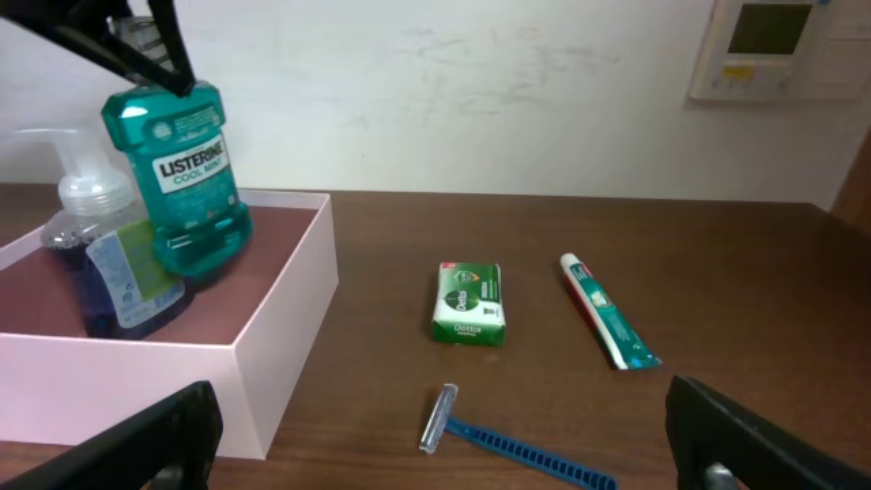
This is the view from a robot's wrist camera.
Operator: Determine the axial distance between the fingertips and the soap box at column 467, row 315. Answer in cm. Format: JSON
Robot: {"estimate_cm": 22.0}
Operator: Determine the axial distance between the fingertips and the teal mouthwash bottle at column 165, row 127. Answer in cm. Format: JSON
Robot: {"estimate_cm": 20.8}
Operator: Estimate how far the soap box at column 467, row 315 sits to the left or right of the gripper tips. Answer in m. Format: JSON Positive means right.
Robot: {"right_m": 0.026}
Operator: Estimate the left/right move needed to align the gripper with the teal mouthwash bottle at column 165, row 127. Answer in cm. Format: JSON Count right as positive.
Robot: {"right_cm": -16.9}
